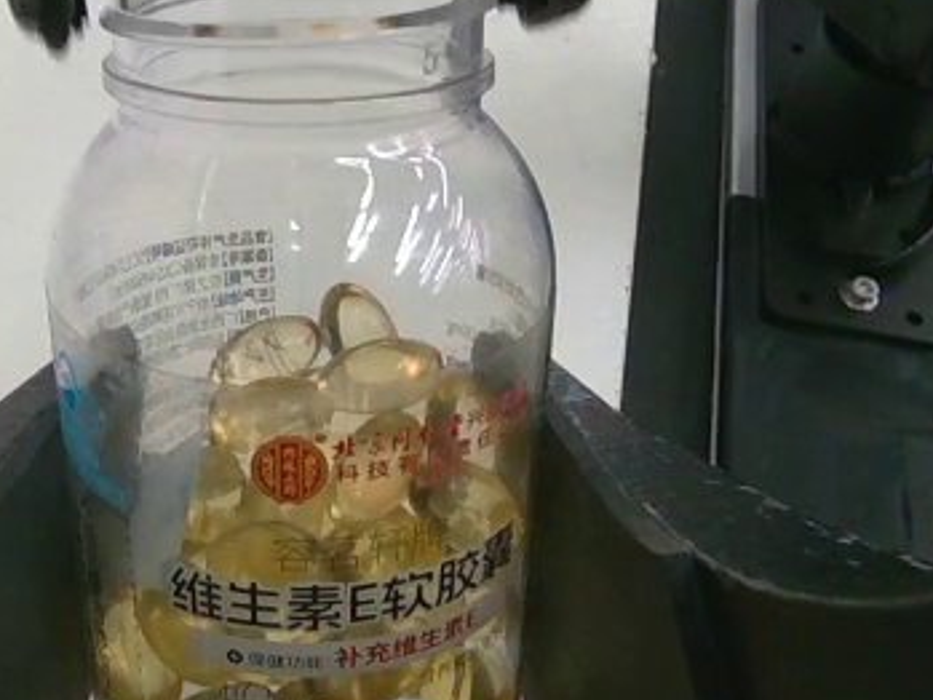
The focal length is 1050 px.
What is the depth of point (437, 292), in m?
0.094
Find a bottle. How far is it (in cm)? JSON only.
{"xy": [298, 287], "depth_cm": 9.1}
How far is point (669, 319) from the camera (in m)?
0.411
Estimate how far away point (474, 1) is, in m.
0.090
